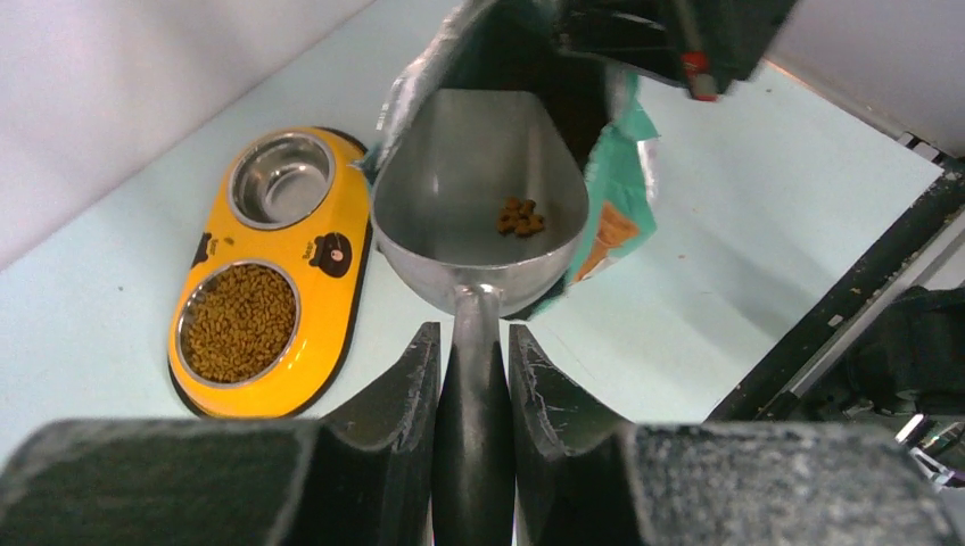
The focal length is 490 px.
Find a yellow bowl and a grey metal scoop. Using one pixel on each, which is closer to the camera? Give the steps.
Yellow bowl: at (289, 211), depth ≈ 60.1 cm
Grey metal scoop: at (480, 154), depth ≈ 22.7 cm
Depths: 22.7 < 60.1
Answer: grey metal scoop
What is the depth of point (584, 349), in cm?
50.0
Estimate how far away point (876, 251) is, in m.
0.505
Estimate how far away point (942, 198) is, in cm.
52.1
